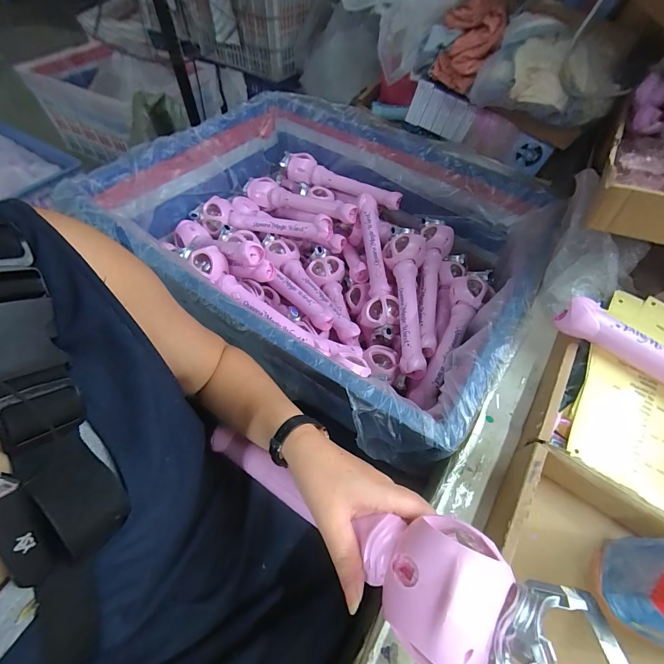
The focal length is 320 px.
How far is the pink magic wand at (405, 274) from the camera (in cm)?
66.8
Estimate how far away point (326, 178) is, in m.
0.835
